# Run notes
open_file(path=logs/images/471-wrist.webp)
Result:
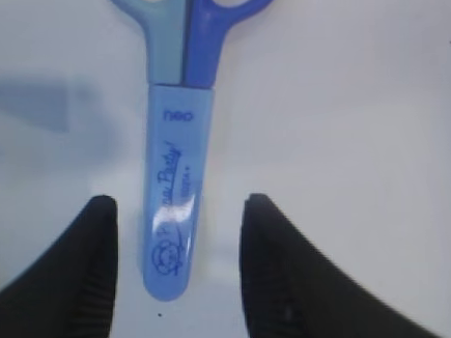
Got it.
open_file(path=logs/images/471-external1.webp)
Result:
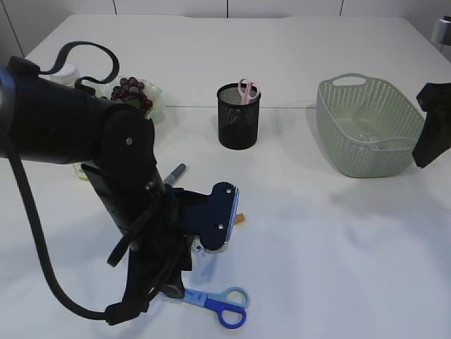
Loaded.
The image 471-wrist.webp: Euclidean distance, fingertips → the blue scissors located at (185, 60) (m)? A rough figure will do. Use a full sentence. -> The distance from the fingertips to the blue scissors located at (185, 60) is 0.05 m.
